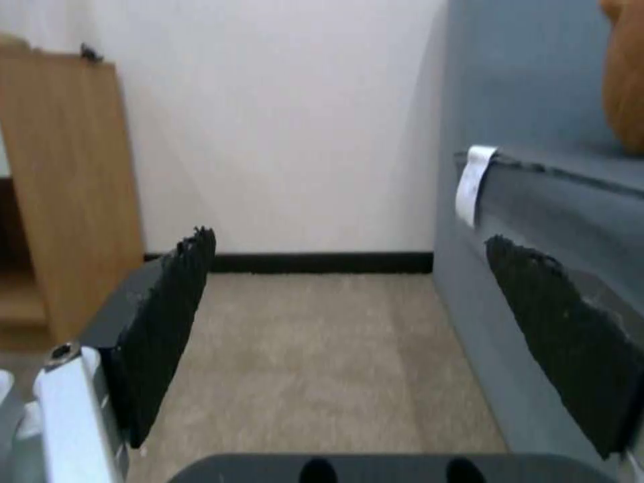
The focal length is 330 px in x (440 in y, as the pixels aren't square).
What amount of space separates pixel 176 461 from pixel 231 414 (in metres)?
0.094

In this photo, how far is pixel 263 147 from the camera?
2.876 ft

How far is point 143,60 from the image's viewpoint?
33.40 inches

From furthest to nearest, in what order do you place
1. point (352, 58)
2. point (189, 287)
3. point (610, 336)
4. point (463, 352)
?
point (352, 58), point (463, 352), point (189, 287), point (610, 336)

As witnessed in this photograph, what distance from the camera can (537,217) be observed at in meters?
0.364

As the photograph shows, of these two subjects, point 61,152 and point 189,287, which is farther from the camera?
point 61,152

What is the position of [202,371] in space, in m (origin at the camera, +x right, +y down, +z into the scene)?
(-0.226, 0.182, 0.620)

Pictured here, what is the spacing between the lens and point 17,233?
91.6cm

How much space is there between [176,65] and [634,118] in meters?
0.912

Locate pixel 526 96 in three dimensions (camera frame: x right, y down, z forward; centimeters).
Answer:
(41.1, -22.3, 65.3)

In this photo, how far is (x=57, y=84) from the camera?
665 millimetres

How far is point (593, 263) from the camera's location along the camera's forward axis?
0.937 ft

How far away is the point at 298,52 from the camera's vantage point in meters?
0.822

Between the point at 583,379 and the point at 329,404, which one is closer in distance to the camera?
the point at 583,379

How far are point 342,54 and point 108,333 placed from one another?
83.5cm

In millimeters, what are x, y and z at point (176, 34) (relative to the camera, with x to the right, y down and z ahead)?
(-371, -401, 831)

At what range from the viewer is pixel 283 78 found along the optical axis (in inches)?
32.95

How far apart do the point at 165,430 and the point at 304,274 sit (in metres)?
0.493

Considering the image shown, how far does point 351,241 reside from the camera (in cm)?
91.7

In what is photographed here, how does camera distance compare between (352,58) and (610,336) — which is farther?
(352,58)

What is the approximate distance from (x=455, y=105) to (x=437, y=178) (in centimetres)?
17.5

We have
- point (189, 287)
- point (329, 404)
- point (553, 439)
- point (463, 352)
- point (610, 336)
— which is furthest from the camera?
point (463, 352)

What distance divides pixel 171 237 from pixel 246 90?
383 millimetres
